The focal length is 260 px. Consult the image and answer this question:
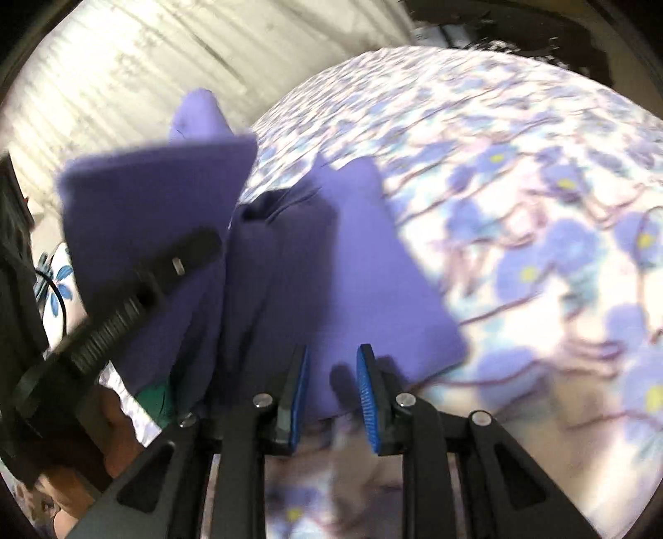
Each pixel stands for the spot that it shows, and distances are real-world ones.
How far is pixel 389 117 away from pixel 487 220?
273mm

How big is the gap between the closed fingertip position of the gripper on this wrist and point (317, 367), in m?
0.04

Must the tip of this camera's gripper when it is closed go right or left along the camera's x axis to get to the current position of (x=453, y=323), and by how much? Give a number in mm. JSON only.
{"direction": "right", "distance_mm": 67}

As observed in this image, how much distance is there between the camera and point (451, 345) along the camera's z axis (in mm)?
125

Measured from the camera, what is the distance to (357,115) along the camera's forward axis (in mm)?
390

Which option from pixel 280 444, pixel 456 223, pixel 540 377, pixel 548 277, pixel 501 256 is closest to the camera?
pixel 280 444

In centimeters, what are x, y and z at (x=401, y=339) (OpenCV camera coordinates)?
(3.8, 3.0, 13.4)

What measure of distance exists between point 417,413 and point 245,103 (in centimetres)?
143.7

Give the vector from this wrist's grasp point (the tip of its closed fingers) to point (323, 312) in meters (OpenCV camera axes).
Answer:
(-0.007, -0.018, 0.044)

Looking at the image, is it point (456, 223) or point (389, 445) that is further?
point (456, 223)

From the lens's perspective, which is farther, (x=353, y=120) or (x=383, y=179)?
(x=353, y=120)

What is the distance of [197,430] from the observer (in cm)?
6.2

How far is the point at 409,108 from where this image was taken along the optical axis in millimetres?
307

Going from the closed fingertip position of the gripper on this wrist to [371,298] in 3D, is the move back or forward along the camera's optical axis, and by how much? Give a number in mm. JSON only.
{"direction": "forward", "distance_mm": 27}

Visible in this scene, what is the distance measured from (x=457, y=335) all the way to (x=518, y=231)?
3.34 inches

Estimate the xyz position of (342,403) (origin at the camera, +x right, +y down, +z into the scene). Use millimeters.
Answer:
(6, 72, 142)

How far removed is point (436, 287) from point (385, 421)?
4.44 inches

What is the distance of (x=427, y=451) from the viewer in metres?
0.06

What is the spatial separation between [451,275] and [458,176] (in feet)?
0.34

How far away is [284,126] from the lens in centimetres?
58.7

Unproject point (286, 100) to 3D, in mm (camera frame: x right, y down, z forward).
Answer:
(-193, -781, 857)

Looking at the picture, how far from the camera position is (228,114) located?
1.03 meters

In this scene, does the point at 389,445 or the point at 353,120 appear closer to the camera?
the point at 389,445

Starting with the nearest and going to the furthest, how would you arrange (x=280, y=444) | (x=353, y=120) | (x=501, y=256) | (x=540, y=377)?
(x=280, y=444), (x=540, y=377), (x=501, y=256), (x=353, y=120)

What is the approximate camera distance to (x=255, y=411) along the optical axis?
0.240 feet

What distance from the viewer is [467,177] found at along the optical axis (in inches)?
7.26

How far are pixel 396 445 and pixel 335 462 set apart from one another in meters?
0.08
